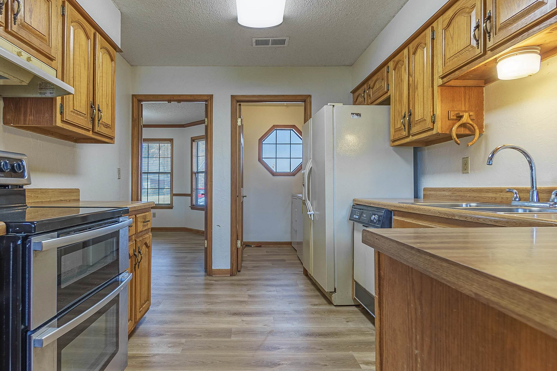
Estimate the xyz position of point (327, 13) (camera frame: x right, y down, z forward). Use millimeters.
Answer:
(379, -1359, 2594)

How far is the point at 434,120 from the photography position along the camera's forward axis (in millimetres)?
2140

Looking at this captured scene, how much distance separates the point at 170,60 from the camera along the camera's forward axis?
11.1 ft

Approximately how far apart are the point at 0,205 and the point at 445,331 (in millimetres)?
1694

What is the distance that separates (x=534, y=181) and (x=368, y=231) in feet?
4.70

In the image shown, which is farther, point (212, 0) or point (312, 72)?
point (312, 72)

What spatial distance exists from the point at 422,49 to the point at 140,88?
9.23 ft

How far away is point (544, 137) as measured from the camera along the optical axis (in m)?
1.73

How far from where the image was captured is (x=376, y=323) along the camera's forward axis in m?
0.84

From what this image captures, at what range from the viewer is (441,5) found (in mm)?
2076

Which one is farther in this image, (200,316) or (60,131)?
(200,316)

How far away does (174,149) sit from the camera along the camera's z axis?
22.3 ft

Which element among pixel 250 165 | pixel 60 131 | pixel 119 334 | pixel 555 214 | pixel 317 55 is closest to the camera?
pixel 555 214

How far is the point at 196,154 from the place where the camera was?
260 inches

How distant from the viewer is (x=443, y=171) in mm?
2533

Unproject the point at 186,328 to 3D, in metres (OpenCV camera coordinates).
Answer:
(-0.62, 0.96, 2.14)

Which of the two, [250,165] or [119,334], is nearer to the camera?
[119,334]

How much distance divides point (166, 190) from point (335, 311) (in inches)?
205

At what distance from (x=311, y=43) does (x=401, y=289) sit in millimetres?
2860

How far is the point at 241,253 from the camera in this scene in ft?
12.6

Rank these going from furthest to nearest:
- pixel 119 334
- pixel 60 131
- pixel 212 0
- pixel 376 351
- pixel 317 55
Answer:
pixel 317 55 → pixel 212 0 → pixel 60 131 → pixel 119 334 → pixel 376 351

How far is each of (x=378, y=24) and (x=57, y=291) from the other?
116 inches

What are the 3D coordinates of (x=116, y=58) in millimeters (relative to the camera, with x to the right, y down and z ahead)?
(-1505, -1176, 2883)
